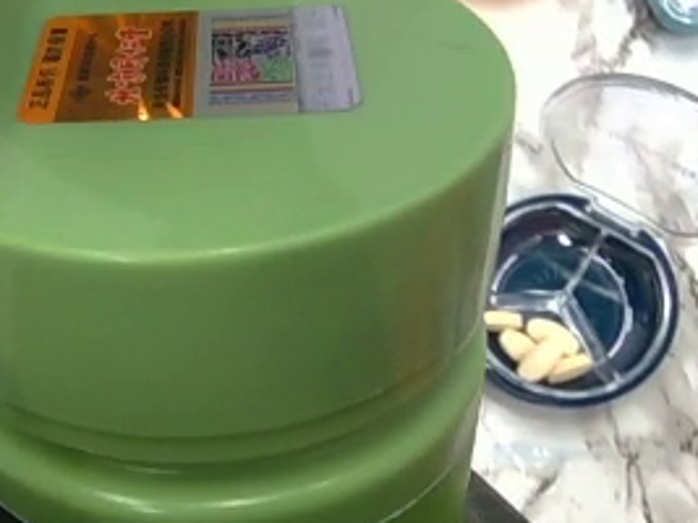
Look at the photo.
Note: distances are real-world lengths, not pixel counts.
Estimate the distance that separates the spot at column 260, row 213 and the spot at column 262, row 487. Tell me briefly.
approx 0.9 inches
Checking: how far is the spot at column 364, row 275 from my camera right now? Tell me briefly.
2.6 inches from the camera.
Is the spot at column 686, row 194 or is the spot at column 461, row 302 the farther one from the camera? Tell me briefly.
Looks like the spot at column 686, row 194.
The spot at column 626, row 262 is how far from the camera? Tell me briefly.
Depth: 14.1 inches.
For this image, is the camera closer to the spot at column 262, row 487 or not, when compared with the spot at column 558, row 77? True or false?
true
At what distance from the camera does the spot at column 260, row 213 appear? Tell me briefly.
I'd say 2.5 inches.
